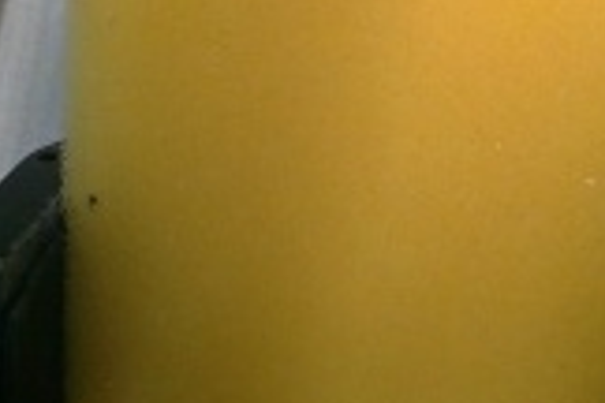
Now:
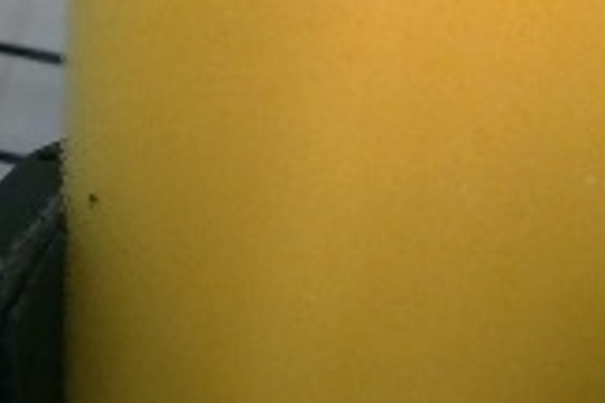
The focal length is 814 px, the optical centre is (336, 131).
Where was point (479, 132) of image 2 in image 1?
moved
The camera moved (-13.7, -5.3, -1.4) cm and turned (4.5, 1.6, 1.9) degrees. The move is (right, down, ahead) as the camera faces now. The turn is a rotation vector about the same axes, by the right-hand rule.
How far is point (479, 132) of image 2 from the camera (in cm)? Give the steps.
In image 1: it moved, so can't triangulate
Depth by eye ≈ 7.3 cm
